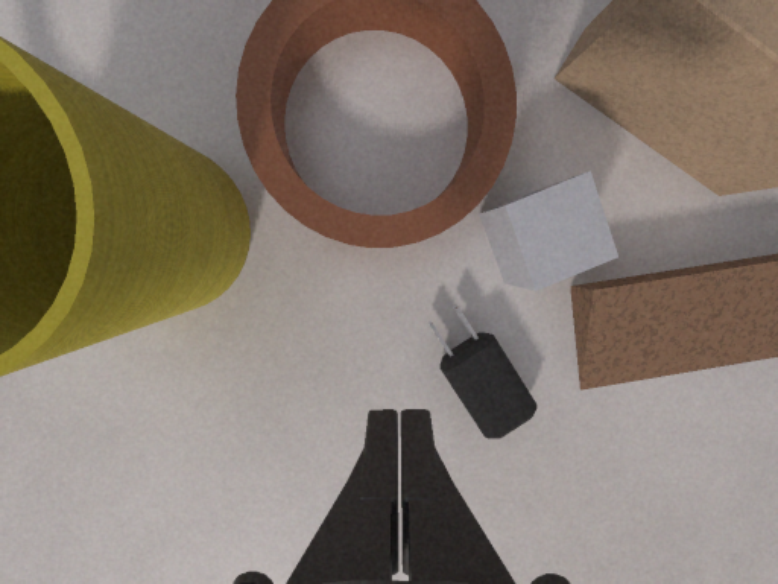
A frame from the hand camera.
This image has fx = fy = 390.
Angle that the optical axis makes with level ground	83 deg
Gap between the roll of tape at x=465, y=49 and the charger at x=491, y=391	3.1 cm
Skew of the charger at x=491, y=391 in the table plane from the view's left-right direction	57 deg
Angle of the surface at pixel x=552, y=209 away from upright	90 deg
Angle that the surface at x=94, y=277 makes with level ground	90 deg
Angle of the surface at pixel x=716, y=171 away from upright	0 deg
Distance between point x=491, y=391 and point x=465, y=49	13.1 cm
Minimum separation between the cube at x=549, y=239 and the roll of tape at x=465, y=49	0.6 cm
